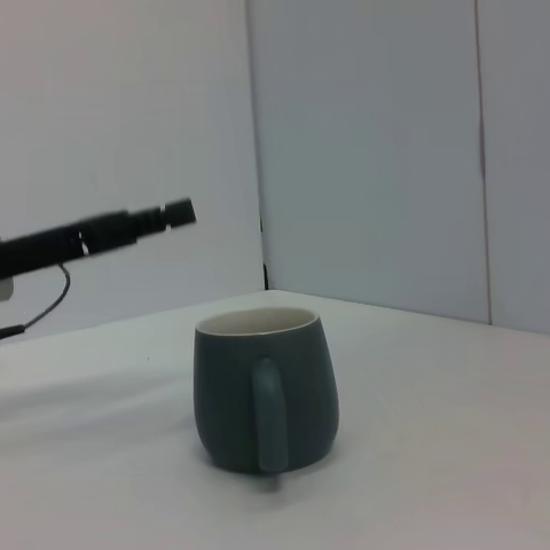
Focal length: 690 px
**Question:** Locate the cup with one point. Answer in JSON.
**Answer:** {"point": [266, 389]}

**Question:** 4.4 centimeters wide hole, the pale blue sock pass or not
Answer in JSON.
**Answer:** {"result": null}

